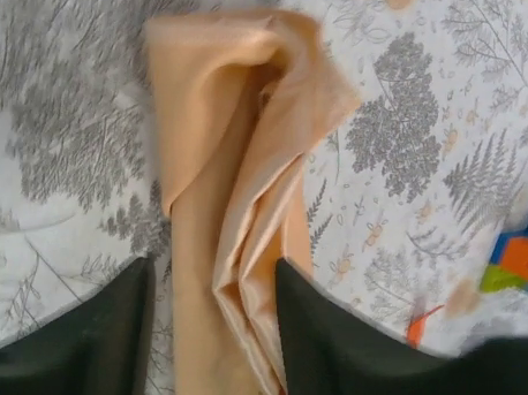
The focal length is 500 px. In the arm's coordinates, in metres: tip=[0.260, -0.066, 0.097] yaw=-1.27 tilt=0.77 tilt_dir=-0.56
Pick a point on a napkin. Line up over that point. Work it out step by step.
Napkin: at (255, 97)
Going straight down, the gripper lands at: (97, 178)
Offset right in the picture ~ 0.060 m
Offset up in the picture ~ 0.033 m
Picture right, in the arm's axes = (cos(yaw), sin(yaw)) = (cos(-1.27), sin(-1.27)) = (0.296, -0.955)
Picture up, in the arm's axes = (-sin(yaw), cos(yaw)) = (0.955, 0.296)
Move = offset right * picture right + offset up * picture up = 0.060 * (0.296, -0.955) + 0.033 * (0.955, 0.296) = (0.049, -0.048) m
Target = tip + move = (0.260, -0.066) + (0.049, -0.048) = (0.309, -0.114) m
Length of the move = sqrt(0.049**2 + (-0.048)**2) = 0.069 m
Already lined up (within 0.02 m)? 0.069 >= 0.02, so no
